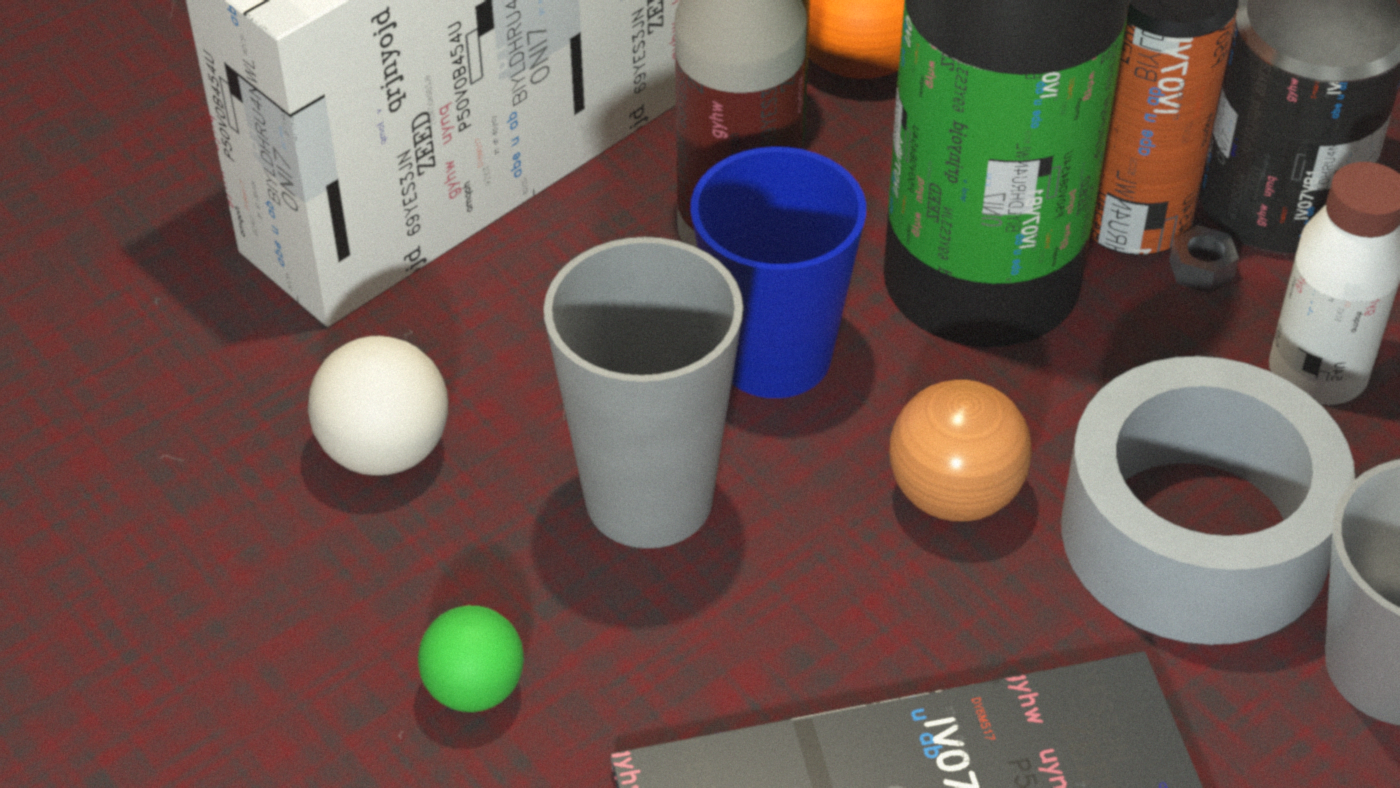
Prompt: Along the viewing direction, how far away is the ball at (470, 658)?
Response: 34.7 in

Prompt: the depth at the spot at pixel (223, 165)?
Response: 40.5 in

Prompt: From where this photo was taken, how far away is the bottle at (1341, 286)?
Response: 37.7 in

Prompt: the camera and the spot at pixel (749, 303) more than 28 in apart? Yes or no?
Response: yes

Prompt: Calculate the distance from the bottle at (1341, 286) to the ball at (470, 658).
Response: 14.9 in

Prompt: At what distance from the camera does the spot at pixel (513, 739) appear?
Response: 35.4 in

